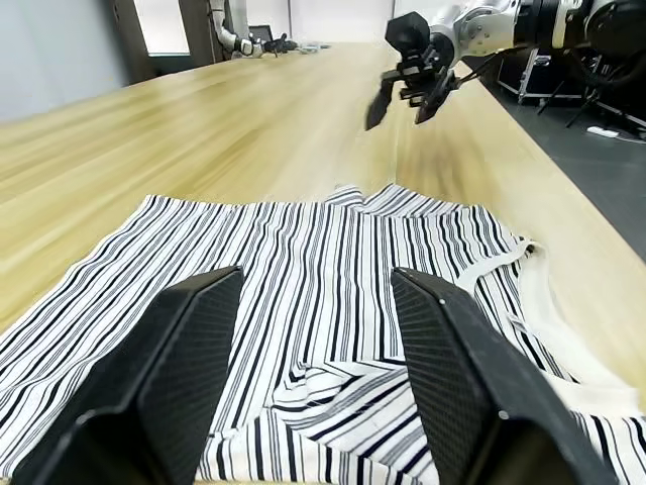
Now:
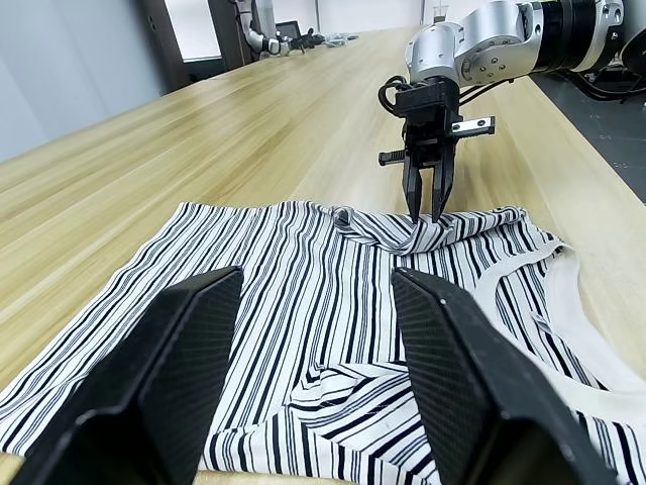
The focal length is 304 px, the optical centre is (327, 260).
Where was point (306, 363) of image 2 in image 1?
[288, 362]
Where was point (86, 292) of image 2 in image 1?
[36, 288]
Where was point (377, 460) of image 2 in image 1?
[366, 460]
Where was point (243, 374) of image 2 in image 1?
hidden
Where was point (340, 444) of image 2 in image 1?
[327, 445]
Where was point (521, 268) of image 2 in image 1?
[496, 269]
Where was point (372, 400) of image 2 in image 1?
[360, 399]
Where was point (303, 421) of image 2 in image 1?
[287, 423]
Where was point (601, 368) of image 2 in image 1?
[575, 365]
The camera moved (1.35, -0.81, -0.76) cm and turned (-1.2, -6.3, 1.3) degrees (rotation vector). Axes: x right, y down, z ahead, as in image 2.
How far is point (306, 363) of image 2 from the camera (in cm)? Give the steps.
In image 1: (288, 362)
Lens distortion: small
With the camera's turn undone = (288, 362) rotated by (1.2, 6.3, -1.3) degrees = (324, 355)
Disparity in x = 324 - 306 = 18 px
Pixels from centre = 324 - 327 = -3 px
Depth = (focal length * move right - pixels from centre * move ahead) / disparity = (304 * 1.35 - (-3) * (-0.76)) / 18 = (410.4 - 2.28) / 18 = 408.12 / 18 = 22.7 cm
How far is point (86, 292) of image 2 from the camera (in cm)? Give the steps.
In image 1: (36, 288)
Lens distortion: small
With the camera's turn undone = (36, 288) rotated by (1.2, 6.3, -1.3) degrees = (95, 285)
Disparity in x = 95 - 86 = 9 px, too small to triangulate
Depth by eye: about 30.5 cm
